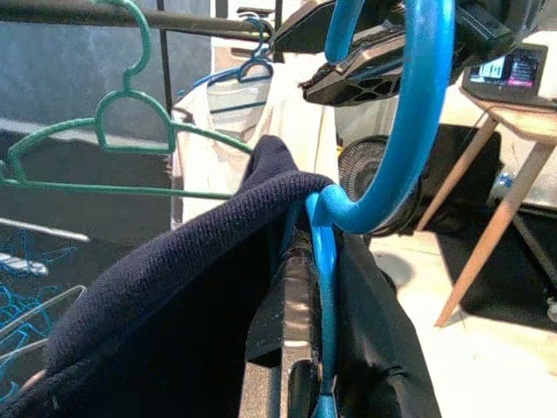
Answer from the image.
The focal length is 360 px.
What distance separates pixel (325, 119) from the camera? I'd say 69.7 centimetres.
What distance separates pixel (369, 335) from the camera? I'd say 6.1 centimetres.
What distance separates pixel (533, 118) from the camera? I'd say 91.8 centimetres.
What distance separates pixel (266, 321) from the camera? I'd say 6.3 centimetres.
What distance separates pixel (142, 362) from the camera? I'd say 9.7 centimetres.
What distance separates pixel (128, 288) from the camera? I'd say 8.3 centimetres.
